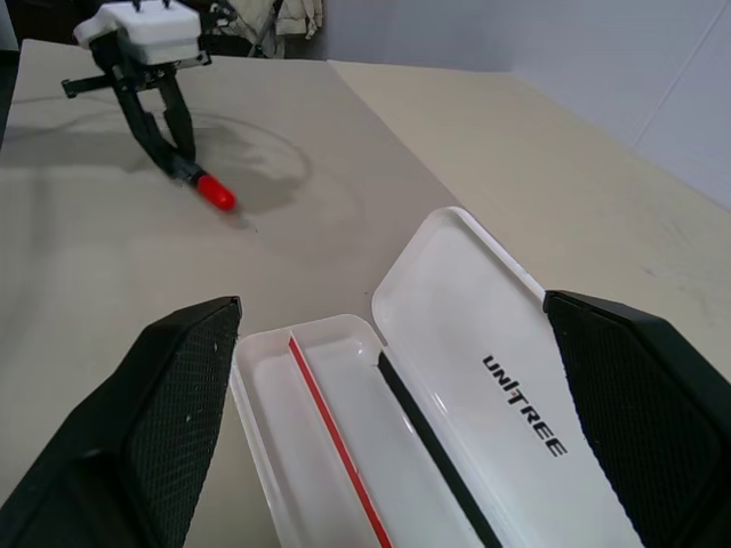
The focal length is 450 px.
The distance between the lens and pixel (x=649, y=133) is 63.8 centimeters.
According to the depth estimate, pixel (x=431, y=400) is 24.7 centimeters from the camera.
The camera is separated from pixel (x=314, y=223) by 37.2 centimeters.
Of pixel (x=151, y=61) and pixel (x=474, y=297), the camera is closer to pixel (x=474, y=297).
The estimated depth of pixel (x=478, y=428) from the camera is 22.7 centimeters.
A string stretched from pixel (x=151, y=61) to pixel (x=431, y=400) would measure 29.6 centimeters.
